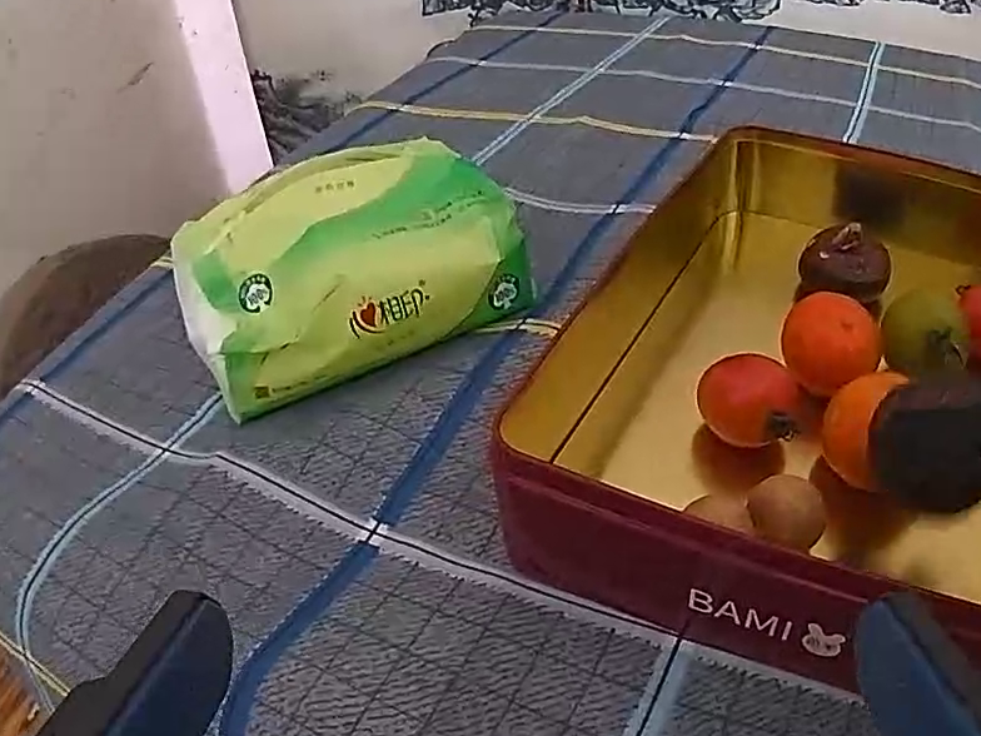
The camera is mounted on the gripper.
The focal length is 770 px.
**With sorted(objs, key=lambda o: o.x), would the red tin at (673, 593) appear after or before a detection at the image's centre column?**
after

**The red tin at (673, 593) gets reached by a sideways scan starting at the image centre if the scan goes which way, right or left?**
right

